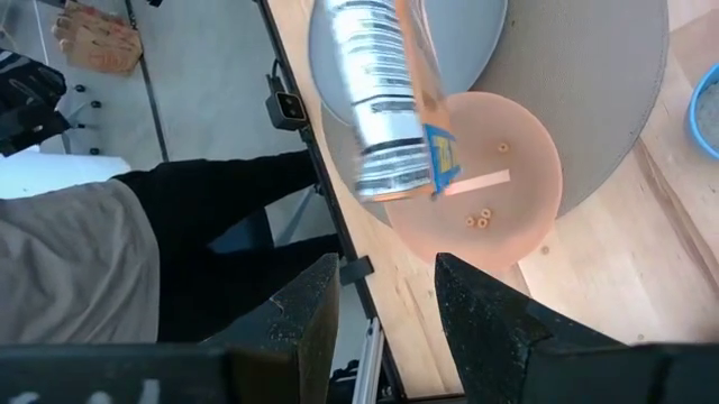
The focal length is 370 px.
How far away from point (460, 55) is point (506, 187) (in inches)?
6.25

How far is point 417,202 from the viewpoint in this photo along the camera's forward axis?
0.41 m

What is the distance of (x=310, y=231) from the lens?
1.51m

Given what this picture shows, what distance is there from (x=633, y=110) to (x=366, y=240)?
1.051ft

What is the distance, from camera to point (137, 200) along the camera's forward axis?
71.6cm

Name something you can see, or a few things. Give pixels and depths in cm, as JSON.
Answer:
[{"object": "bowl", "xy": [495, 191], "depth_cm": 36.2}]

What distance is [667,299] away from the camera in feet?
1.03

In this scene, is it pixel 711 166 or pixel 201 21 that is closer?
pixel 711 166

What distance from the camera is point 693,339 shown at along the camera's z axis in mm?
305

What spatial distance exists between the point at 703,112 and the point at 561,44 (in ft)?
0.42

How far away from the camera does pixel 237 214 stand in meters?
0.93

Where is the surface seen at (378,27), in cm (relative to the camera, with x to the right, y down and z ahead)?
(0.7, -5.8, 11.7)

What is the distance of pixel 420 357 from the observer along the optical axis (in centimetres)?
45.8

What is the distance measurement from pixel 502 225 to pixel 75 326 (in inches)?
24.95

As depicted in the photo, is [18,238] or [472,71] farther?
[18,238]

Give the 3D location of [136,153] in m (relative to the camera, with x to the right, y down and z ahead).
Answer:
(-1.601, -0.374, 2.615)

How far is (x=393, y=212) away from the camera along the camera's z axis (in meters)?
0.40

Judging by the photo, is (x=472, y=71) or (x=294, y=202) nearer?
(x=472, y=71)
